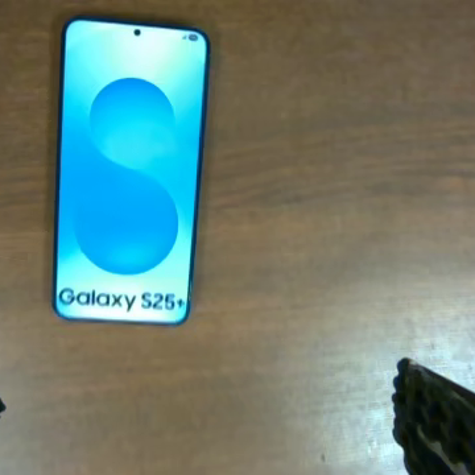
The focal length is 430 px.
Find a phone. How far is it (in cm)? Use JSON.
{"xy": [133, 93], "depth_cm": 22.8}
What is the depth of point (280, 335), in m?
0.258
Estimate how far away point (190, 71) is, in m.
0.228
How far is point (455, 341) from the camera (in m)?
0.269
